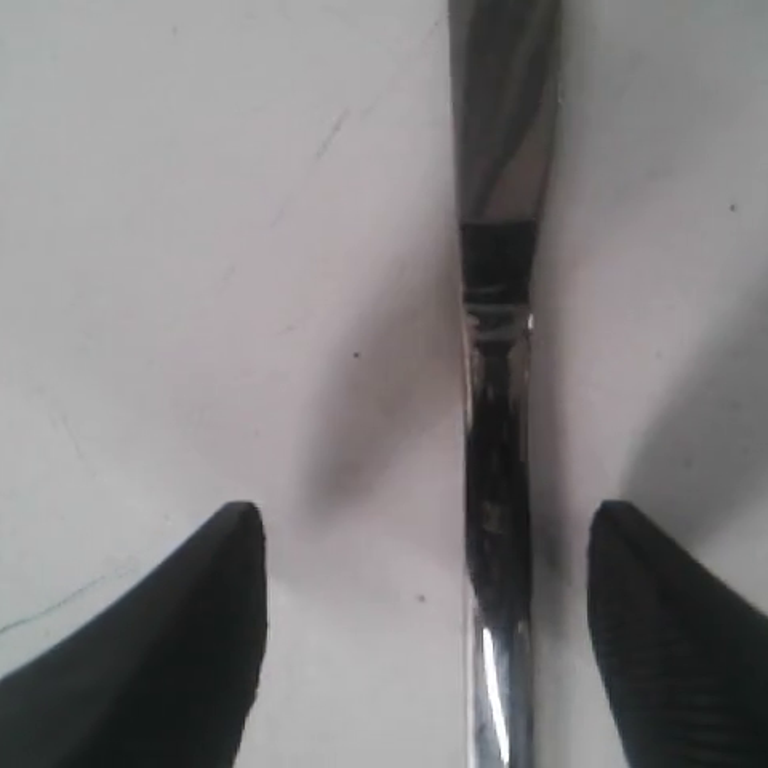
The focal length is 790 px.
* **the knife near (503, 39) fingertip range (cm):** 7.9
